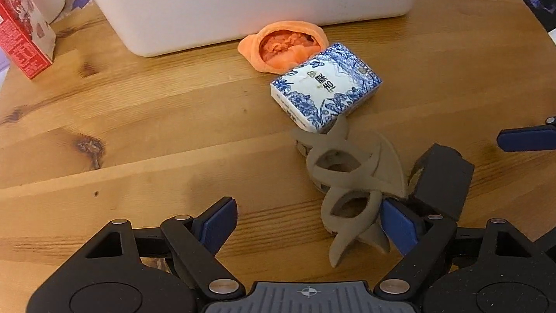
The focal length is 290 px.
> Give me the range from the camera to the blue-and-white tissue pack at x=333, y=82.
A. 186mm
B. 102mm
A
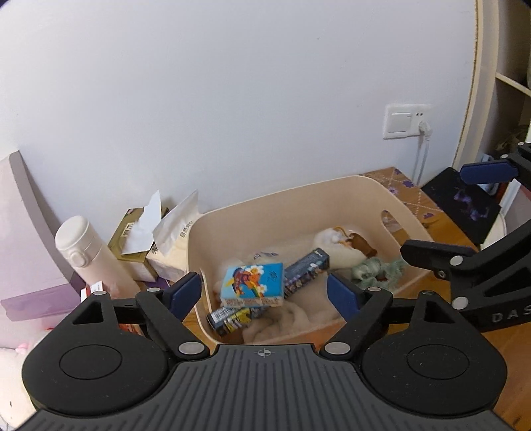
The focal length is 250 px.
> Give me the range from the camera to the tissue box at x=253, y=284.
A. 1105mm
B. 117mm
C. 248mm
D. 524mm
C
